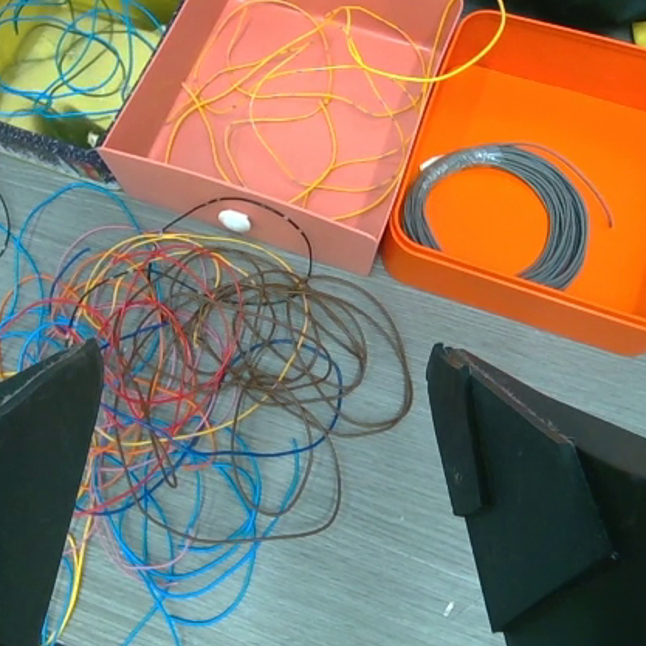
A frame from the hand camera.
(1) Someone facing the camera is told to glance toward the grey coil. With 12 o'clock straight ahead, should they glance nearer 3 o'clock or 9 o'clock?
Solution: 9 o'clock
(2) Viewed in portrait after a clockwise quarter-turn, does the grey coil lie toward the bottom or top?
Solution: Bottom
